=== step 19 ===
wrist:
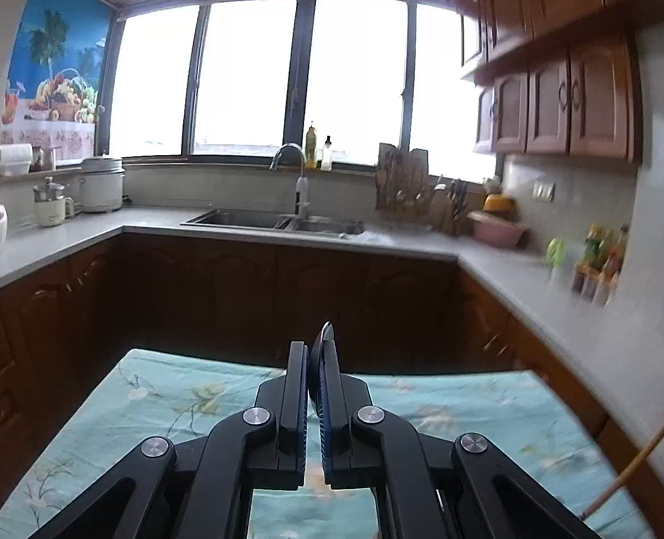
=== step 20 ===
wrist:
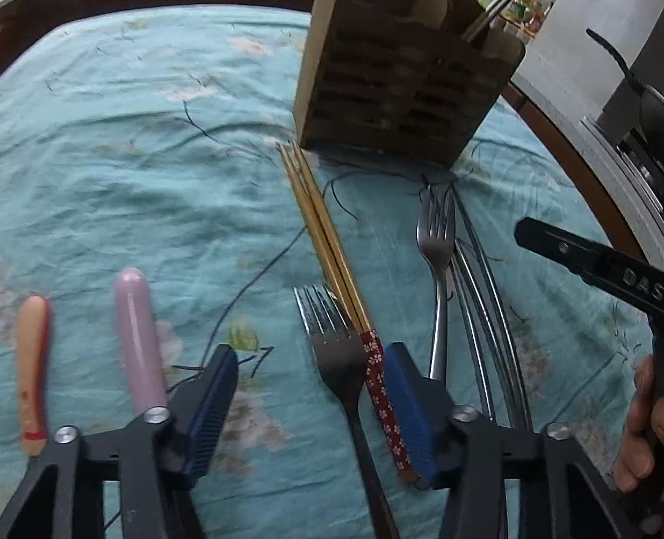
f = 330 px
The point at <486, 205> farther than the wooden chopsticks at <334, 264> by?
about 0.09 meters
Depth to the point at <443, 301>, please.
about 0.19 meters
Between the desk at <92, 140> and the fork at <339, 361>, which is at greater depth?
the desk
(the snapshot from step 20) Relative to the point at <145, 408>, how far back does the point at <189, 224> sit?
about 0.06 meters
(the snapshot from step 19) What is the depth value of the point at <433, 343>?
about 1.41 meters
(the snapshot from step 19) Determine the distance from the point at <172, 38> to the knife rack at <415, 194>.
about 1.86 meters
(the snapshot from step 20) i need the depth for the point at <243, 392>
about 0.14 meters
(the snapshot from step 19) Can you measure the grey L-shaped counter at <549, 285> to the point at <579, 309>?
about 0.20 meters
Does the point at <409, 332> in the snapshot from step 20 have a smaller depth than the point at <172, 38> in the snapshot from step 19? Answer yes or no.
yes
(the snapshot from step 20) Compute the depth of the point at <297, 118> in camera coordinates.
about 0.24 meters
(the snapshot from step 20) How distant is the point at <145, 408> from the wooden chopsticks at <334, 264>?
about 0.12 meters
